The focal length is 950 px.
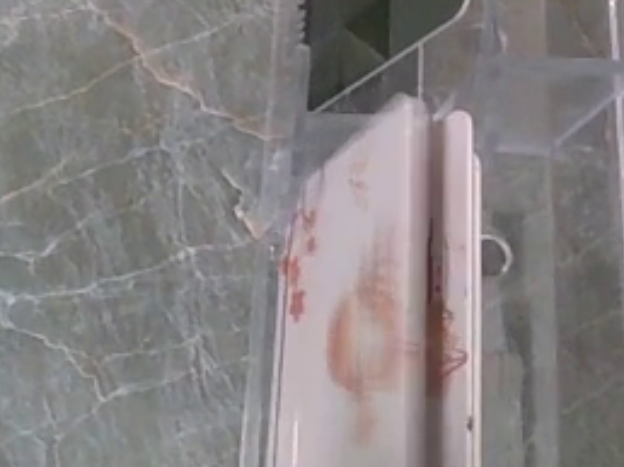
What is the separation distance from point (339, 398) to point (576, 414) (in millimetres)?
55

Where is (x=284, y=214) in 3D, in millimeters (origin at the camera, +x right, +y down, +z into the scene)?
(-5, -4, 170)

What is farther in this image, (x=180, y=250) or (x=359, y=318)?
(x=180, y=250)

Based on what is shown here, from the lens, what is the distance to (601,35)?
183 mm

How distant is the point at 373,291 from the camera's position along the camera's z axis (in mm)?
125

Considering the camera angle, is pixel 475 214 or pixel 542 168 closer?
pixel 475 214

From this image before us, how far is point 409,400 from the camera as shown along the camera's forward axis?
0.114 metres

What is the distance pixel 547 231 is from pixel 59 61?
0.096m

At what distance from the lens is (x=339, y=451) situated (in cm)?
12.5

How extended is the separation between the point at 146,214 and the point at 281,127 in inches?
1.15

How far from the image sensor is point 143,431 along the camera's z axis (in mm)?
158

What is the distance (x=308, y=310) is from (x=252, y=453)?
0.103 ft

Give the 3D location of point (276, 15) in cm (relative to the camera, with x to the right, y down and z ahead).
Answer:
(-0.7, -4.2, 18.2)

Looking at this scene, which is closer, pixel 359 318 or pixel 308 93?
pixel 359 318

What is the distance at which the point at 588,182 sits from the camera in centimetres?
17.4

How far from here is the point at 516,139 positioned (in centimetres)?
17.6

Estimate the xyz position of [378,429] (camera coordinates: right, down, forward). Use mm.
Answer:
(8, 24, 118)

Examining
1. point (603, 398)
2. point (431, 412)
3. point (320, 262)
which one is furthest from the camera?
point (603, 398)

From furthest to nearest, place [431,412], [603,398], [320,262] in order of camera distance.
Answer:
[603,398] > [320,262] > [431,412]

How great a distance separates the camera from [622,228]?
0.562 feet

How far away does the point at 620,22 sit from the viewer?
18.4 cm
